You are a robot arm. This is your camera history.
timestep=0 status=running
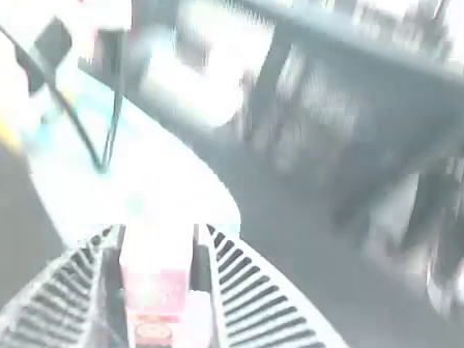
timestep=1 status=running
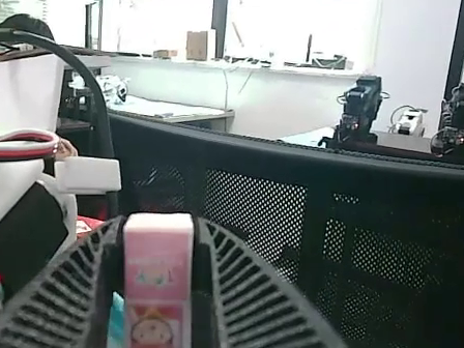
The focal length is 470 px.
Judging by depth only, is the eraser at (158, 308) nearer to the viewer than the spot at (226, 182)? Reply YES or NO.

YES.

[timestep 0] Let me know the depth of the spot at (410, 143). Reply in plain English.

About 484 mm.

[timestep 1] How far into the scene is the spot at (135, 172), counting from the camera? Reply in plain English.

Estimated at 556 mm.

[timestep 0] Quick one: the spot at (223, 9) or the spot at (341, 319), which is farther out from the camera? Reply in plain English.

The more distant is the spot at (223, 9).

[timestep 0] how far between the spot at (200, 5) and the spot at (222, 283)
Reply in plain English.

It comes to 442 mm.

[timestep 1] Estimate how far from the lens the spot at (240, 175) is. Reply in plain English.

Roughly 485 mm.

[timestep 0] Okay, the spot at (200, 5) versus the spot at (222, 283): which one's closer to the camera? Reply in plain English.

That's the spot at (222, 283).

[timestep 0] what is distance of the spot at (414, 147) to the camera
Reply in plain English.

That's 485 mm.

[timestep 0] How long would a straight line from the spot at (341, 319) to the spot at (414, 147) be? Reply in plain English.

~194 mm

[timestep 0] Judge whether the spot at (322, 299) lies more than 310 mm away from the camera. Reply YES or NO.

YES.

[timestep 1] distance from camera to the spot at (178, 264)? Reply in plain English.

About 126 mm from the camera.

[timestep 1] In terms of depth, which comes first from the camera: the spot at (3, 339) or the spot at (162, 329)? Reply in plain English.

The spot at (3, 339) is the nearer one.

